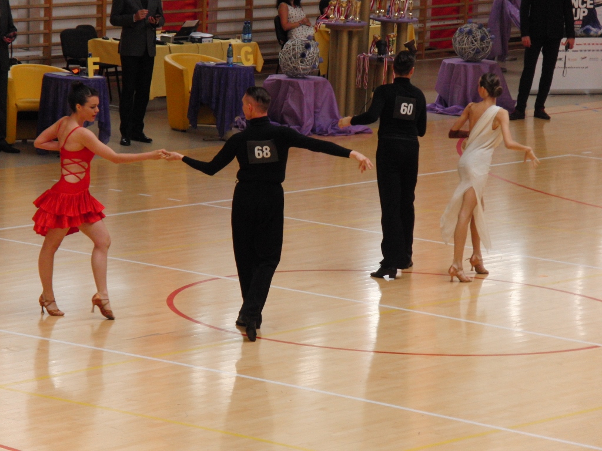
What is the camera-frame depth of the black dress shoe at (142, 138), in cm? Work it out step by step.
Edge pixels: (131, 136), (152, 140)
Real size parallel to the image plane: about 21.2 cm
Size in the image = sqrt((152 - 131)^2 + (140 - 136)^2) = 21 px
Focal length: about 4000 px
Depth = focal length * real size / size in the image = 4000 * 21.2 / 21 = 4038.1 cm
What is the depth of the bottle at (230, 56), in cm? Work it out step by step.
Edge pixels: (229, 43), (229, 66)
Real size parallel to the image plane: about 23.1 cm
Size in the image = 66 - 43 = 23 px
Depth = focal length * real size / size in the image = 4000 * 23.1 / 23 = 4017.4 cm
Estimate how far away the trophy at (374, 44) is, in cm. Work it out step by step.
Edge pixels: (376, 34), (372, 54)
Real size parallel to the image plane: about 21.8 cm
Size in the image = sqrt((376 - 372)^2 + (54 - 34)^2) = 20 px
Depth = focal length * real size / size in the image = 4000 * 21.8 / 20 = 4360.0 cm
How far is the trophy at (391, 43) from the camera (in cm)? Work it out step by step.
Edge pixels: (391, 32), (391, 55)
Real size parallel to the image plane: about 24.6 cm
Size in the image = 55 - 32 = 23 px
Depth = focal length * real size / size in the image = 4000 * 24.6 / 23 = 4278.3 cm
